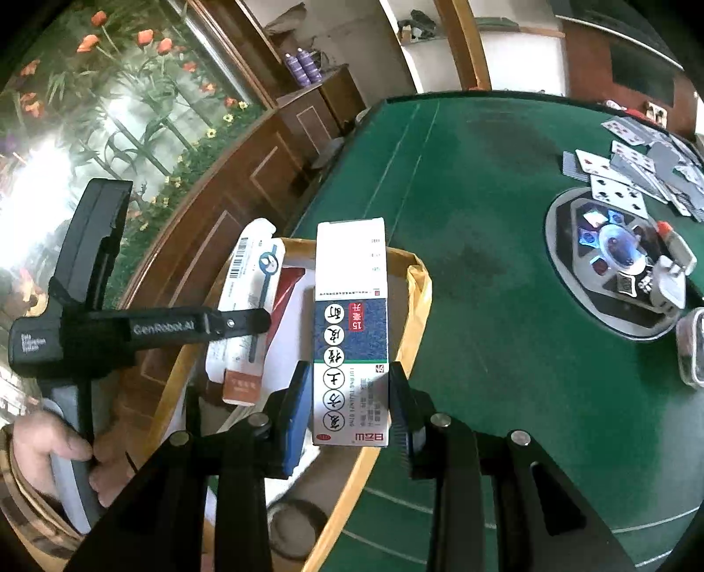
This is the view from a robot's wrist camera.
When you look at this picture and think about how far things are from the camera, which would you say is nearer, the point at [569, 375] or the point at [382, 163]? Use a full sentence.
=> Depth-wise, of the point at [569, 375] and the point at [382, 163], the nearer is the point at [569, 375].
When you look at this picture and think about how far things are from the camera, which would you say is nearer, the point at [482, 357] or the point at [215, 174]? Use a full sentence.
=> Depth-wise, of the point at [482, 357] and the point at [215, 174], the nearer is the point at [482, 357].
When you look at this picture and think about how far things are from the camera, which would you say is nearer, the point at [524, 409] or the point at [450, 240]? Use a full sentence.
=> Depth-wise, of the point at [524, 409] and the point at [450, 240], the nearer is the point at [524, 409].
Depth estimate for the point at [256, 96], please. Use a full sentence.
=> The z-distance from the camera to the point at [256, 96] is 95.8 centimeters.
Tell me the distance between the point at [450, 240] and the point at [382, 163]. Use a full sentence.
=> The straight-line distance between the point at [450, 240] and the point at [382, 163] is 19.3 centimeters.
What's the spatial distance between the point at [215, 174] and the point at [524, 409]? Use a full sentence.
=> The real-world distance between the point at [215, 174] and the point at [524, 409] is approximately 109.4 centimeters.
Checking: how far is the point at [569, 375] from the point at [482, 357]? Use a full sentence.
=> The distance from the point at [569, 375] to the point at [482, 357] is 7.7 centimeters.
